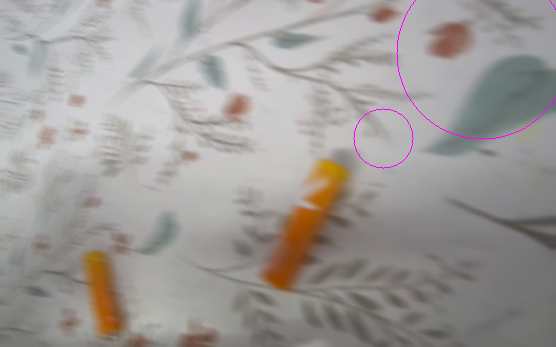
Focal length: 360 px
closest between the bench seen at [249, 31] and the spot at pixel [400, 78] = the spot at pixel [400, 78]
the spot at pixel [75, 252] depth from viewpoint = 187 millimeters
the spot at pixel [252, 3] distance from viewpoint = 171 millimeters
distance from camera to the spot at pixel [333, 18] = 148 millimeters
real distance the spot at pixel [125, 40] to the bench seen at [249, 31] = 100 millimeters
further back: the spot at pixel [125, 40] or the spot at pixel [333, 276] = the spot at pixel [125, 40]
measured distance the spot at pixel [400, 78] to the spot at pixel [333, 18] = 38 millimeters
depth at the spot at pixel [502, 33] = 119 millimeters
